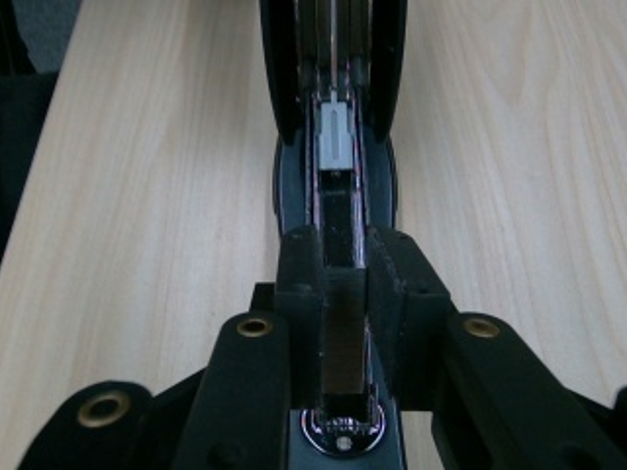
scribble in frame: N.
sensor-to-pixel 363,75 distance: 162 millimeters.
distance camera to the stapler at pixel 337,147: 154 millimeters.
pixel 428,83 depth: 217 millimeters.
